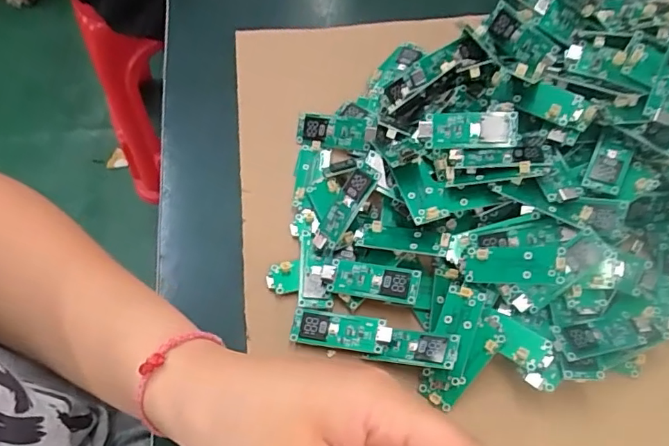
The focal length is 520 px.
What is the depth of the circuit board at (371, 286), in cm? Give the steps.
Opposite edges: (332, 276), (421, 290)
Actual span ≈ 4.7 cm
Span in pixels = sqrt((421 - 332)^2 + (290 - 276)^2) = 90 px
Distance = focal length * actual span / span in pixels = 520 * 4.7 / 90 = 27.2 cm
